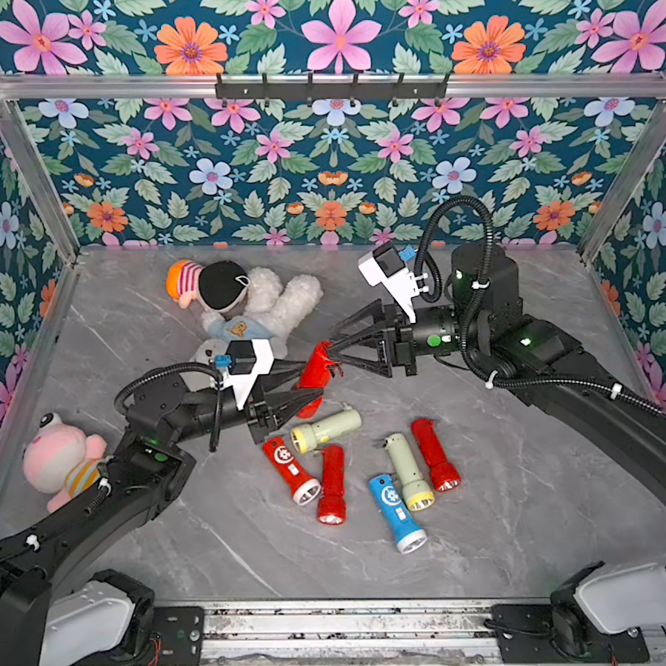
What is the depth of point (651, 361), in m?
1.059
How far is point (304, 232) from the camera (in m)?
1.230
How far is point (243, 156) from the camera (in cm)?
108.3
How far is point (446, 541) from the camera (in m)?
0.837
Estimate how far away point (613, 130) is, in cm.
103.6
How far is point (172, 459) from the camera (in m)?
0.644
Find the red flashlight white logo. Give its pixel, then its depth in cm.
(305, 490), 84.4 cm
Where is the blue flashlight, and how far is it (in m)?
(410, 538), 0.795 m
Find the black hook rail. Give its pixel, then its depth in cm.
(262, 91), 93.5 cm
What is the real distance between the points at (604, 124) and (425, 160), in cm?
33.6
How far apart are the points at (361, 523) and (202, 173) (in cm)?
72.4
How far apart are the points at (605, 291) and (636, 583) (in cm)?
79.9
